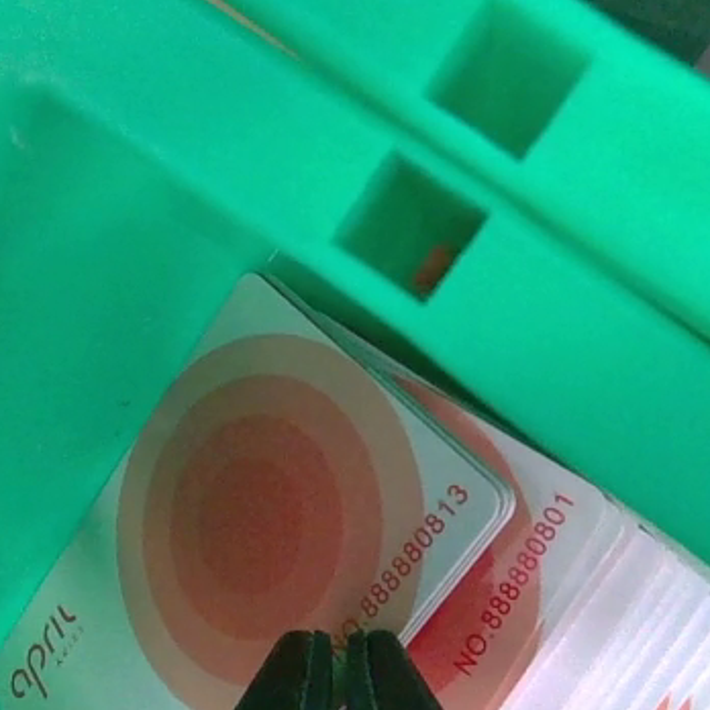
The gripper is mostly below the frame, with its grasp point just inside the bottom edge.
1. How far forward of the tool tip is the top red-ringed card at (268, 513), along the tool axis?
Roughly 18 mm.
